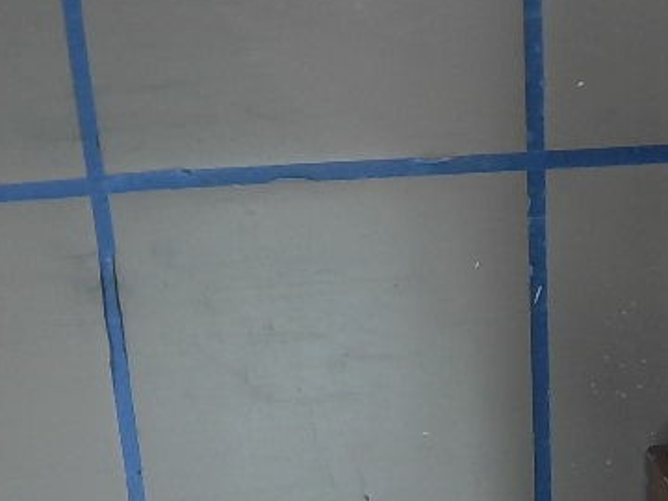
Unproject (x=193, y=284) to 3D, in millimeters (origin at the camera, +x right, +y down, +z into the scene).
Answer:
(-77, 19, 490)

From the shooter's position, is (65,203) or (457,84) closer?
(457,84)

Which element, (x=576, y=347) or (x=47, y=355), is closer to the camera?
(x=576, y=347)

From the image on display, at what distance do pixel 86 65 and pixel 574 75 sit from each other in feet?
0.844

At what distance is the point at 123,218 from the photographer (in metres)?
0.489

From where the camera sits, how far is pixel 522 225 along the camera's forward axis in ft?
1.524

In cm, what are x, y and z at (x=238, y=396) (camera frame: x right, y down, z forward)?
(-5.4, 8.3, 49.6)

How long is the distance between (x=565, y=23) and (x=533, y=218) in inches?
3.99

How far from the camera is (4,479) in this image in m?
0.520

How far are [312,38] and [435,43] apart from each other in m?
0.064

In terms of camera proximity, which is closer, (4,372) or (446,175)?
(446,175)

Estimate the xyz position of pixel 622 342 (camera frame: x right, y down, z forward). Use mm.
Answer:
(159, 50, 466)

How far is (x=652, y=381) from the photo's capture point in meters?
0.467

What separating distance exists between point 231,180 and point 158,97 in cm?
5.7

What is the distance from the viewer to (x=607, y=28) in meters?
0.446

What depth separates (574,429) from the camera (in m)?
0.476

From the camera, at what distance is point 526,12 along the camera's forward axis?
1.475 feet

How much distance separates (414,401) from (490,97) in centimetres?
17.2

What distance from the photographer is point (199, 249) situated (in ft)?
1.598

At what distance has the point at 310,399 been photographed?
0.492m

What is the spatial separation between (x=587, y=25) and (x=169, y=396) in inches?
12.01
